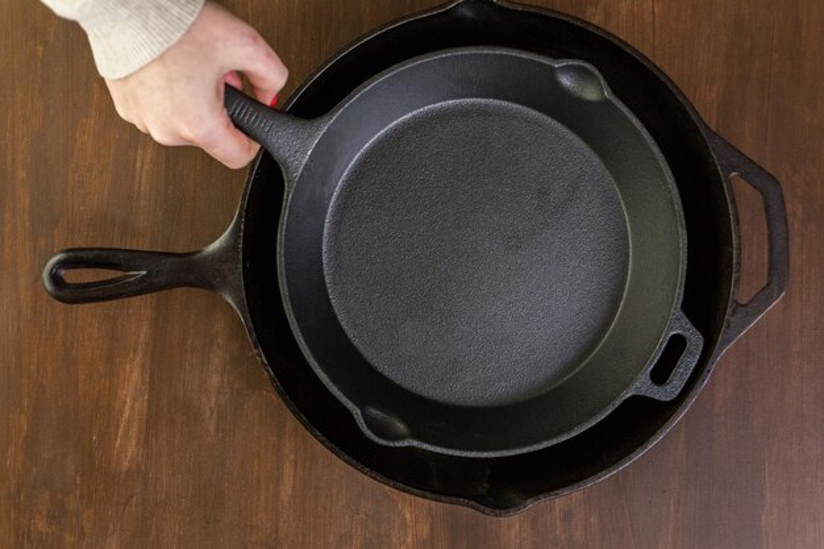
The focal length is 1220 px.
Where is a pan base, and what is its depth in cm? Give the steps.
Location: (475, 252)
Endpoints: (473, 99), (478, 404)
Apparent span = √((478 − 473)² + (404 − 99)²) = 305 px
Physical span ≈ 19.5 cm
Distance from the camera = focal length × physical span / apparent span = 1220 × 19.5 / 305 = 78.0 cm
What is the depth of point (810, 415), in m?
0.78
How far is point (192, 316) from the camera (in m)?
0.79
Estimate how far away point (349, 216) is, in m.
0.78
